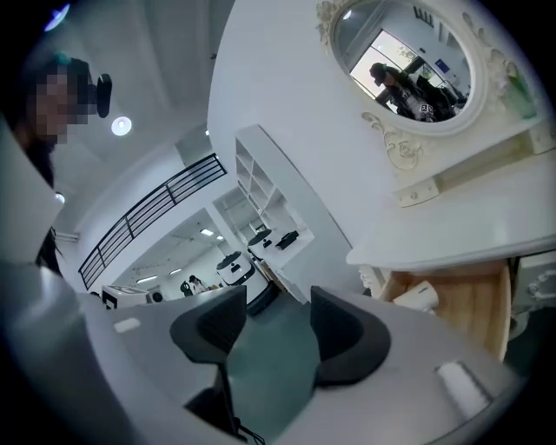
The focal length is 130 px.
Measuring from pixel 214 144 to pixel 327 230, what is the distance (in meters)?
2.997

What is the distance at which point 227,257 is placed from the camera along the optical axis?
200.2 cm

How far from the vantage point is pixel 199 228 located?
11.934 ft

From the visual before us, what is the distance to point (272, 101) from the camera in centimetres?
72.7

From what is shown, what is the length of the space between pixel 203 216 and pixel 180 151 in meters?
2.461

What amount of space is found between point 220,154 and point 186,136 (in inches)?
75.67

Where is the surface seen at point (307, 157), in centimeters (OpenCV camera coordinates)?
(19.9, -45.5, 85.7)

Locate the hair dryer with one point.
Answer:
(418, 295)

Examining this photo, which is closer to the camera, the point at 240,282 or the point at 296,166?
the point at 296,166

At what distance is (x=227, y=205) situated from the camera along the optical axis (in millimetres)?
3519

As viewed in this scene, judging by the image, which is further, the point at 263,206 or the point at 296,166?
the point at 263,206

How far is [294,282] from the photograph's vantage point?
886mm

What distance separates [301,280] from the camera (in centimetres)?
90.2

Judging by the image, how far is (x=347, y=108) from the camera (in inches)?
17.21

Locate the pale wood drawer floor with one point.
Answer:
[473,299]

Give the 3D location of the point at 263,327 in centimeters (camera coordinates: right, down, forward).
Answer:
(-22.0, 143.8, 151.3)

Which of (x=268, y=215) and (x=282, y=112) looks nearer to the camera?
(x=282, y=112)

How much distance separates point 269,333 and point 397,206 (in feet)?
5.924

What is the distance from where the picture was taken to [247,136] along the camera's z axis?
0.977 meters
